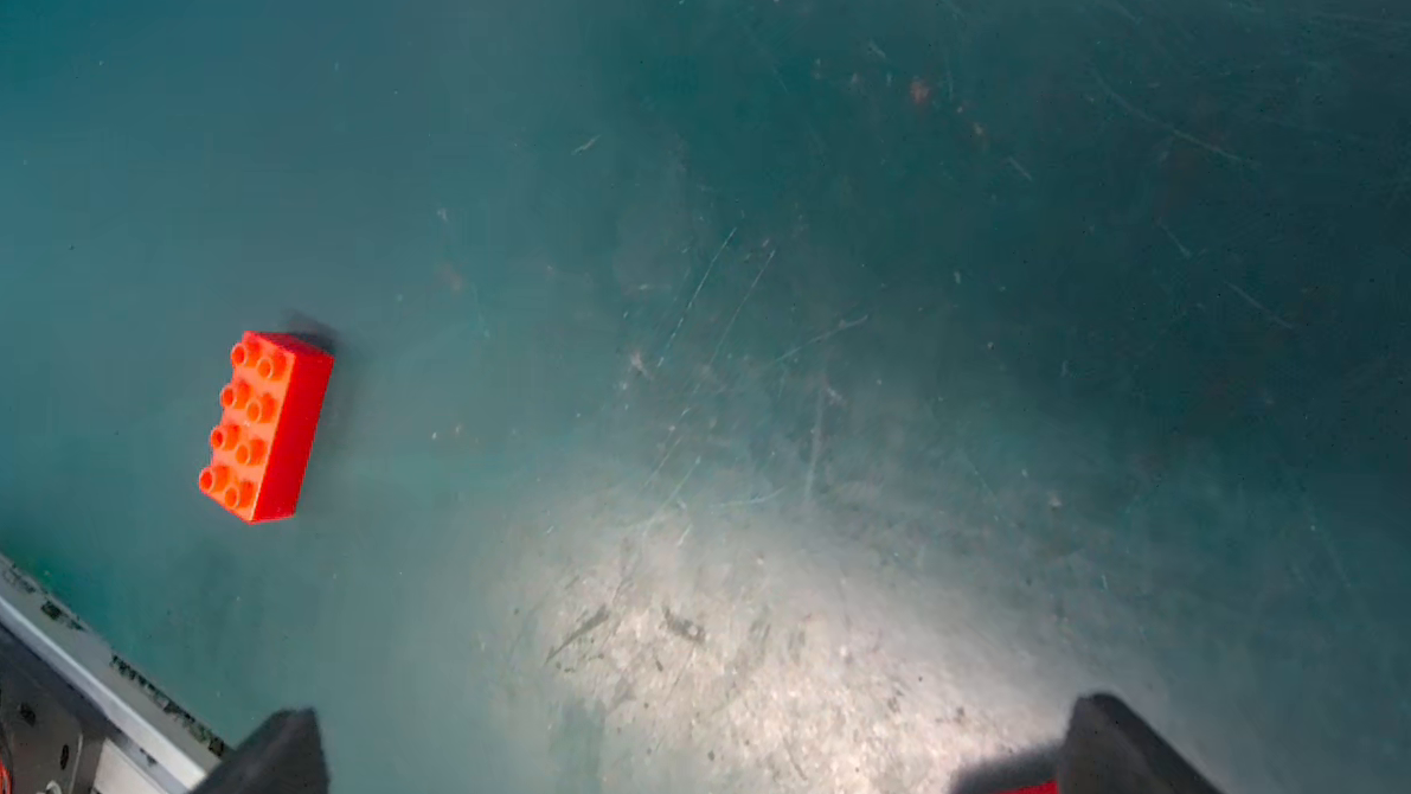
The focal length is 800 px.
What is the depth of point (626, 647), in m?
0.25
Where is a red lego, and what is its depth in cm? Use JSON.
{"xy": [260, 446], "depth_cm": 30.3}
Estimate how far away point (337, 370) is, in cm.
31.7
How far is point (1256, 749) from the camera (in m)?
0.18
